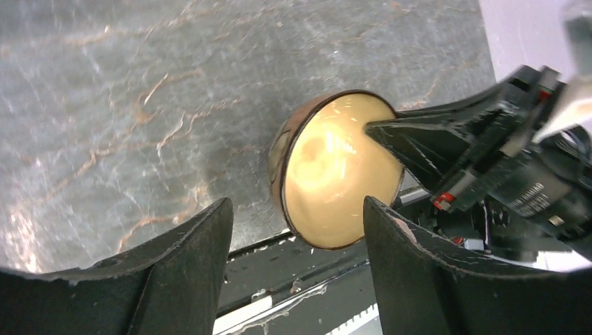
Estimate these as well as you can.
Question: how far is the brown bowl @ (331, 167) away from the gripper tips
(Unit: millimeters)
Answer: Roughly 152 mm.

